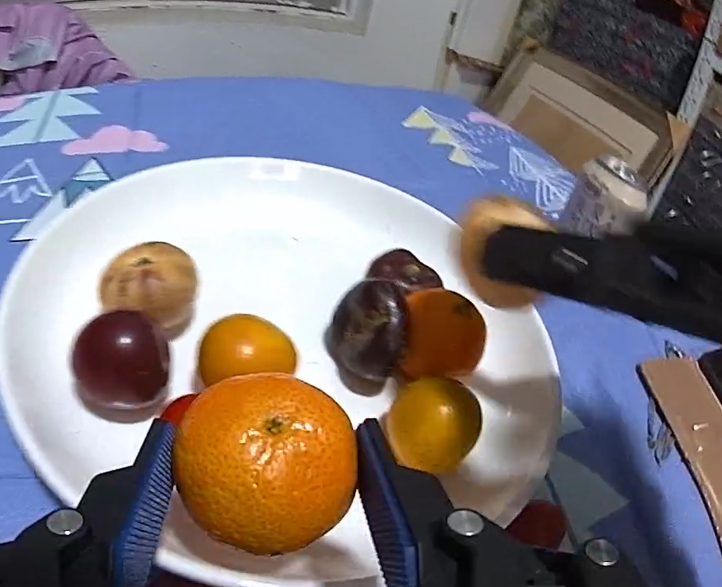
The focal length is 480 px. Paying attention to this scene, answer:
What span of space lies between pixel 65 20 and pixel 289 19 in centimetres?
65.1

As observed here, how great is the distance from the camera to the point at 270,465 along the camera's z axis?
9.2 cm

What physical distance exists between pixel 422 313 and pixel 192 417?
12.6 centimetres

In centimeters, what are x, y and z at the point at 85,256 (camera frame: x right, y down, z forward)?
(-13.6, -2.0, 20.9)

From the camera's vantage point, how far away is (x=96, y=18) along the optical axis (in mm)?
964

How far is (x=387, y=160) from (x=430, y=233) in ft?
0.517

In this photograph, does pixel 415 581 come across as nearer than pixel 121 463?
Yes

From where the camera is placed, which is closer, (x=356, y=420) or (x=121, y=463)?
(x=121, y=463)

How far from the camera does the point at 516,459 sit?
18.3cm

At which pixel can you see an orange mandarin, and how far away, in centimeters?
[265, 463], 9.2 centimeters

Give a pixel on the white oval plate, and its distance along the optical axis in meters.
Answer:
(271, 206), 0.291 meters

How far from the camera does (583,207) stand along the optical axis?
357 mm

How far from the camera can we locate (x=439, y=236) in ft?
0.960

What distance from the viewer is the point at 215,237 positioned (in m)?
0.266

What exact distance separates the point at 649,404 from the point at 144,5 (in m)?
1.340

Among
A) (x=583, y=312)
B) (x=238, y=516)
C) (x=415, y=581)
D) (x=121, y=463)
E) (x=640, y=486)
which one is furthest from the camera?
(x=583, y=312)

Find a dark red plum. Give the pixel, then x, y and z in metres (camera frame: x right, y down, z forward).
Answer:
(120,358), at (-0.082, 0.022, 0.148)

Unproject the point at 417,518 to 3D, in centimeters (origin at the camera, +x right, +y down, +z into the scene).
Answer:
(1.2, 4.0, 7.9)

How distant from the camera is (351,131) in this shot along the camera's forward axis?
45.8 centimetres

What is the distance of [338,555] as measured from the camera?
14.3cm
